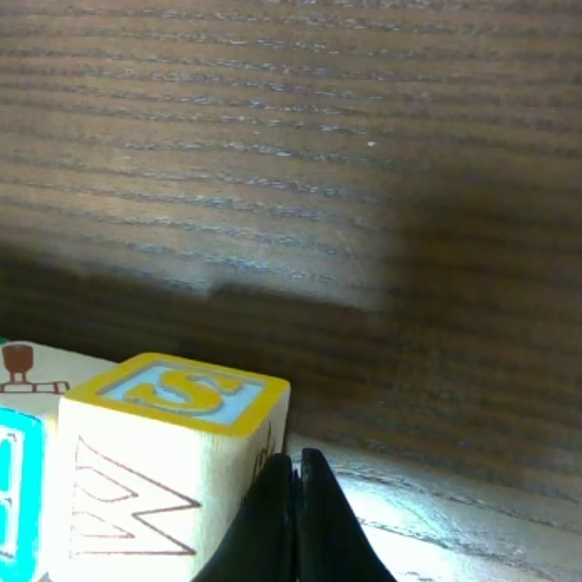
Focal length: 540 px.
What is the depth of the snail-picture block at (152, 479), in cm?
8.3
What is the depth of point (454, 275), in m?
0.097
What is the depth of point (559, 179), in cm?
9.1
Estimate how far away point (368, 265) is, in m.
0.100
